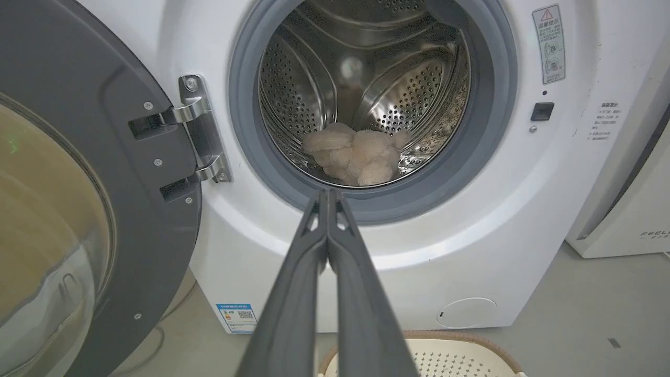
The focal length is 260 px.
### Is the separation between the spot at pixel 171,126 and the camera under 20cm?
no

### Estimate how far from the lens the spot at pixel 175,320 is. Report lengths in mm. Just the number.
612

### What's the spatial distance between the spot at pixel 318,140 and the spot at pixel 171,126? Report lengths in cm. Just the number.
31

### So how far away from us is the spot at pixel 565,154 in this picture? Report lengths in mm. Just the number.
306

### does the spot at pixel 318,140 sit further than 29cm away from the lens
yes

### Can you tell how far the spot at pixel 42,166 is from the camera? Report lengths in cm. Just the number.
18

